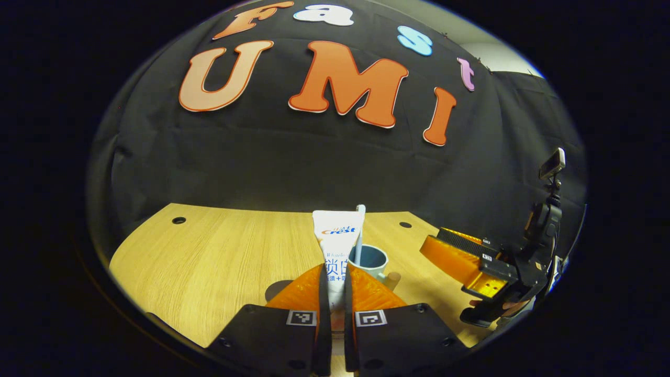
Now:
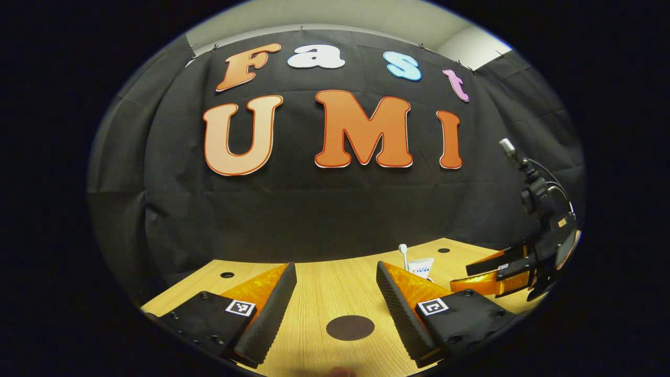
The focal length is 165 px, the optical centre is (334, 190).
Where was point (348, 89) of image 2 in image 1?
[347, 44]
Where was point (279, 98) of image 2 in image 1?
[270, 43]
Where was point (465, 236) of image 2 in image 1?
[429, 215]
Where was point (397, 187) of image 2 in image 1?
[369, 147]
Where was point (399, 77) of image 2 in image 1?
[406, 48]
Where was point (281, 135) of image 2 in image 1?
[261, 76]
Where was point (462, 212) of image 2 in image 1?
[432, 191]
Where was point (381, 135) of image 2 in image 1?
[367, 90]
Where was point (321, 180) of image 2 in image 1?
[292, 123]
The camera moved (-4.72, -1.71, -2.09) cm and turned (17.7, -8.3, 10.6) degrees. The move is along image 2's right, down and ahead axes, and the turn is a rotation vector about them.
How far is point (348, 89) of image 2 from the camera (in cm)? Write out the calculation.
Match in image 1: (347, 44)
Lens distortion: too large to triangulate
Estimated depth ≈ 52.7 cm
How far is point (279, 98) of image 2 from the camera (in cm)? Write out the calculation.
Match in image 1: (270, 43)
Lens distortion: too large to triangulate
Estimated depth ≈ 49.2 cm
